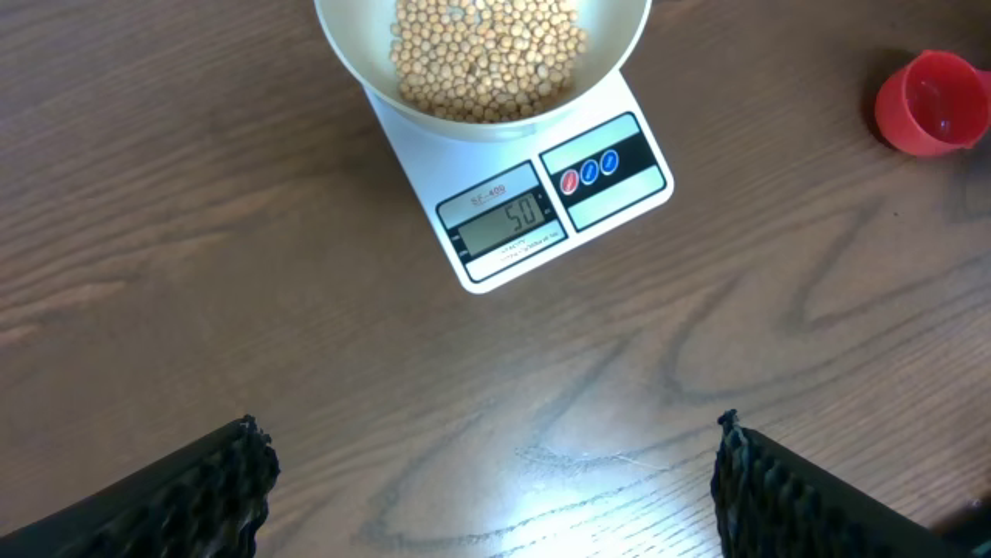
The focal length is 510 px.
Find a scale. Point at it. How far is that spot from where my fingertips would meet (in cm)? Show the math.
Where the fingertips would meet: at (494, 457), depth ≈ 9.5 cm
Scale: at (524, 196), depth ≈ 31.7 cm
Forward = object depth − fingertip depth = 31.7 − 9.5 = 22.2 cm
Right of the fingertips ≈ 1.6 cm
Down from the fingertips ≈ -8.6 cm
Distance = √(forward² + right² + down²) = √(22.2² + 1.6² + (-8.6)²) = 23.9 cm
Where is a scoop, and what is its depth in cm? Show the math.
Position in the image: (934, 98)
Opposite edges: (932, 51), (932, 155)
Size in pixels = 155 − 51 = 104 px
True size ≈ 6.7 cm
Distance = focal length × true size ÷ size in pixels = 510 × 6.7 ÷ 104 = 32.9 cm
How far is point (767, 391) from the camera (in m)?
0.33
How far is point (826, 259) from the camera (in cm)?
33.5
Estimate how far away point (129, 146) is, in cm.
33.5
